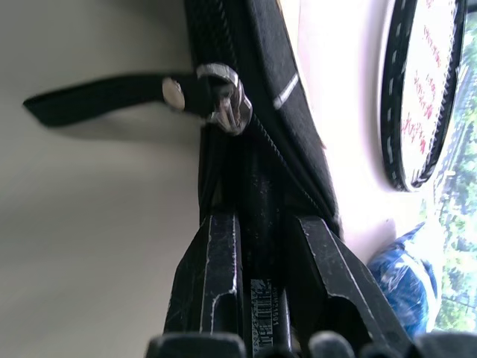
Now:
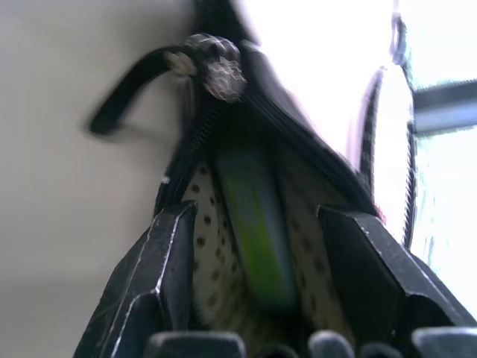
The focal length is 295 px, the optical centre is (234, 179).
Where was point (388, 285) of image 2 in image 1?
on the gripper
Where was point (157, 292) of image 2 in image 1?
on the gripper
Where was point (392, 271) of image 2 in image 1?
on the gripper
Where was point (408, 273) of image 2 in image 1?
on the gripper
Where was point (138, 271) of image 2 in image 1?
on the gripper
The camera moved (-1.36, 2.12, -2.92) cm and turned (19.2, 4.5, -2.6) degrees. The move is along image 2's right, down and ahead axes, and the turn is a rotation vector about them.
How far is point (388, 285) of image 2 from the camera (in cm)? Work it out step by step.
Same point in image 1: it moves with the camera, so can't triangulate
Depth by eye ≈ 6.1 cm
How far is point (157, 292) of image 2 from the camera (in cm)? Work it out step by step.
Same point in image 1: it moves with the camera, so can't triangulate
Depth by eye ≈ 5.7 cm
